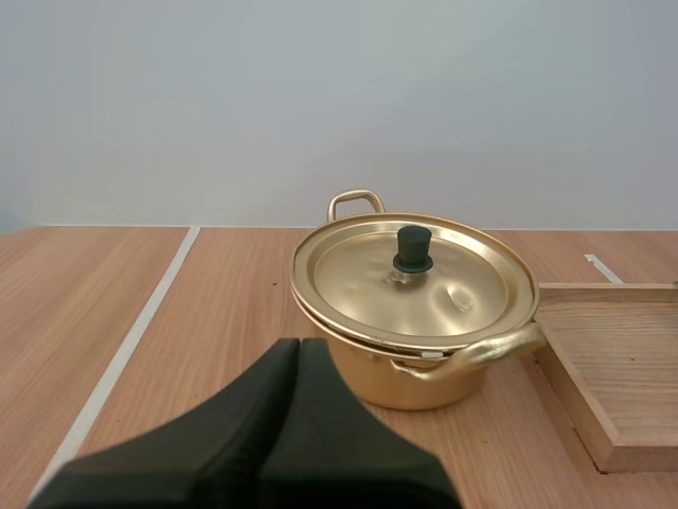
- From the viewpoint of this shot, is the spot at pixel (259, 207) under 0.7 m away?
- Yes.
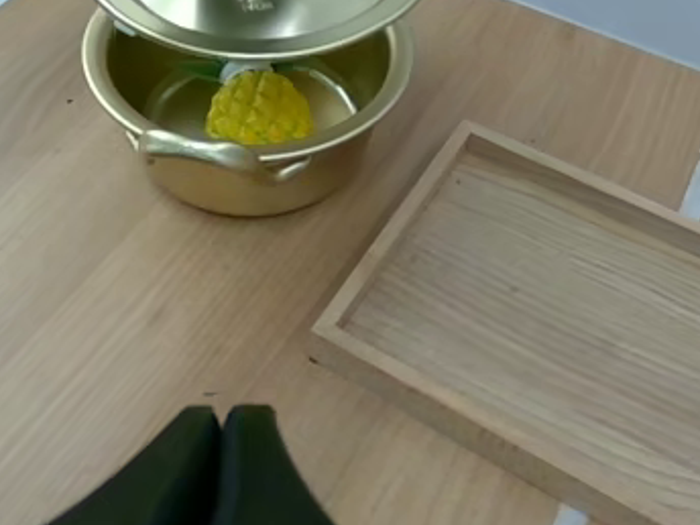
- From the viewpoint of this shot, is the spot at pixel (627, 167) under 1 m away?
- Yes.
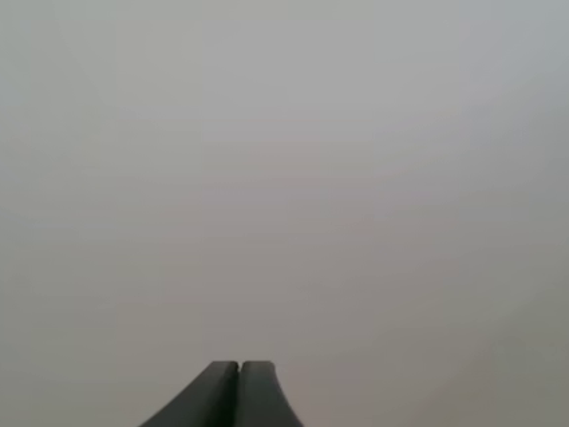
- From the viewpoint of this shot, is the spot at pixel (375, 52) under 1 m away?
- Yes.
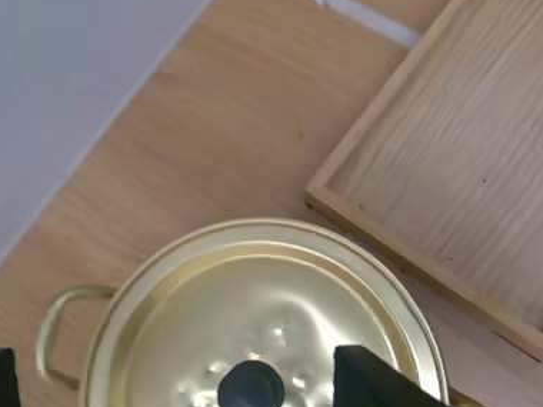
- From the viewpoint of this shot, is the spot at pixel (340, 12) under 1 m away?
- Yes.
